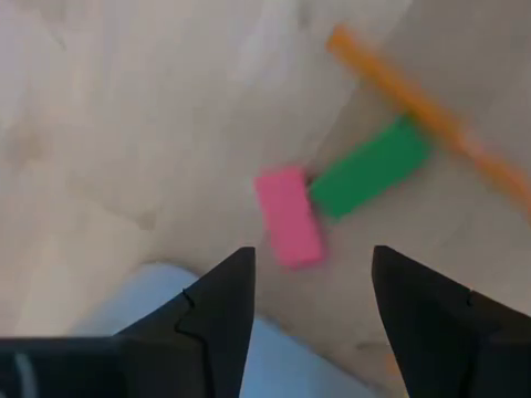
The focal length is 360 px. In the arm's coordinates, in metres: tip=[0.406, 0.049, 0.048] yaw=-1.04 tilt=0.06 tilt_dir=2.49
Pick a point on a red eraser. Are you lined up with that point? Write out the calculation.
Red eraser: pixel (281, 186)
Spot straight below the gripper: (312, 206)
Offset right in the picture ≈ -0.013 m
Offset up in the picture ≈ 0.009 m
Picture right, in the arm's axes = (cos(yaw), sin(yaw)) = (cos(-1.04), sin(-1.04)) = (0.506, -0.862)
Picture up, in the arm's axes = (-sin(yaw), cos(yaw)) = (0.862, 0.506)
Move = offset right × picture right + offset up × picture up = -0.013 × (0.506, -0.862) + 0.009 × (0.862, 0.506) = (0.001, 0.016) m
Target = tip + move = (0.406, 0.049) + (0.001, 0.016) = (0.407, 0.065) m
Distance to move = √(0.001² + 0.016²) = 0.016 m
Lined up (within 0.02 m)? 0.016 < 0.02, so yes
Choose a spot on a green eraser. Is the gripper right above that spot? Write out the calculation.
Green eraser: pixel (376, 166)
Spot straight below the gripper: (312, 206)
Offset right in the picture ≈ 0.026 m
Offset up in the picture ≈ 0.018 m
Picture right, in the arm's axes = (cos(yaw), sin(yaw)) = (cos(-1.04), sin(-1.04)) = (0.506, -0.862)
Picture up, in the arm's axes = (-sin(yaw), cos(yaw)) = (0.862, 0.506)
Move = offset right × picture right + offset up × picture up = 0.026 × (0.506, -0.862) + 0.018 × (0.862, 0.506) = (0.029, -0.013) m
Target = tip + move = (0.406, 0.049) + (0.029, -0.013) = (0.435, 0.036) m
Distance to move = √(0.029² + (-0.013)²) = 0.032 m
Lined up (within 0.02 m)? 0.032 ≥ 0.02, so no
